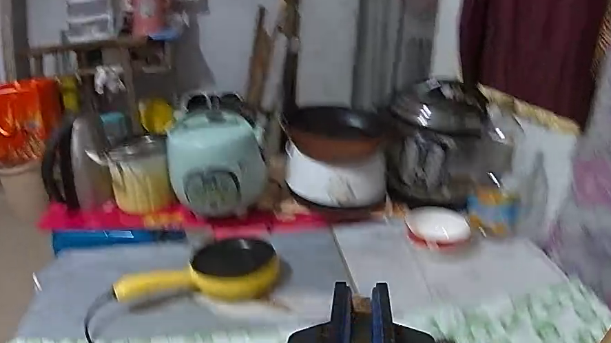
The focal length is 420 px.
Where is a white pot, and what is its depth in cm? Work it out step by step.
Position in the image: (353, 184)
Edges: (287, 173), (385, 180)
Size in the image = √((385 − 287)² + (180 − 173)²) = 98 px
Real size ≈ 21.9 cm
Depth = focal length × real size / size in the image = 420 × 21.9 / 98 = 93.9 cm
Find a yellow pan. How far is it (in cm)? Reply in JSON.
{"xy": [235, 268], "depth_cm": 66.0}
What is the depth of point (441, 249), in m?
0.764
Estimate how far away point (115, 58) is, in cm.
167.6
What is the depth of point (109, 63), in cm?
167.8
